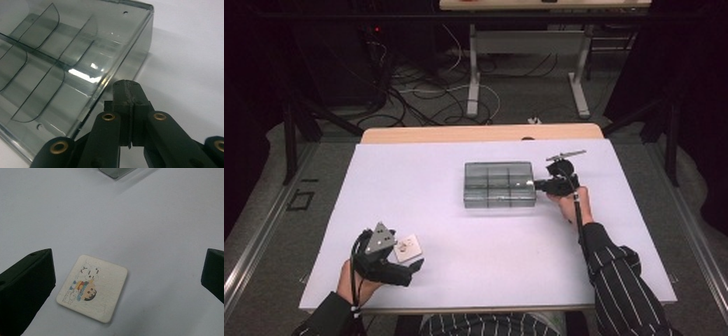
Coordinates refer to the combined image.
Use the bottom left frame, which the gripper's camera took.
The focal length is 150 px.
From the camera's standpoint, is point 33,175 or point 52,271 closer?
point 52,271

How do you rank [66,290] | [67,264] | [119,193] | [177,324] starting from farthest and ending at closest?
1. [119,193]
2. [67,264]
3. [66,290]
4. [177,324]

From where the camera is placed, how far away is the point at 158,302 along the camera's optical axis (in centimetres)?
14.3

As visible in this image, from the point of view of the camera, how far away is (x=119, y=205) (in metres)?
0.216

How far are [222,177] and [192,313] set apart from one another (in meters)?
0.219

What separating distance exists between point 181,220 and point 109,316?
145mm

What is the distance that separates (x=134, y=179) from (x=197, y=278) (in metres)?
0.178

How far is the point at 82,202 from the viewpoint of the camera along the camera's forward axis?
8.92 inches

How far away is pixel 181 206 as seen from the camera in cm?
20.5

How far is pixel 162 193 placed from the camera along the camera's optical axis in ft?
0.726

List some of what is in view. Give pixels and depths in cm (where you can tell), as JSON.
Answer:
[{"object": "small white card", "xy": [92, 286], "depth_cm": 15.3}, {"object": "box", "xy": [115, 171]}]

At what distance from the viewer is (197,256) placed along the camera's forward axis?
164 mm

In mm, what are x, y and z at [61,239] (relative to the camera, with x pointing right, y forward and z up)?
(-63, 194, 15)

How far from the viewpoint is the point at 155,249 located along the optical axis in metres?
0.174

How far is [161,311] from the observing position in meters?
0.139

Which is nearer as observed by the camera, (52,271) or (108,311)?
(52,271)

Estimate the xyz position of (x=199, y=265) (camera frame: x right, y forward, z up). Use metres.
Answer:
(0.093, 0.158, -0.015)

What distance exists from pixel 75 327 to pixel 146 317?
6.6cm
